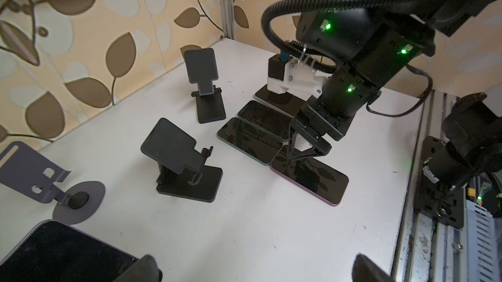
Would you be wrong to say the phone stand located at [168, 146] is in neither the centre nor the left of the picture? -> yes
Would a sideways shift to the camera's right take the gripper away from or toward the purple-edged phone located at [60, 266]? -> away from
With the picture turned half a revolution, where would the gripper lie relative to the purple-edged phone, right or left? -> left
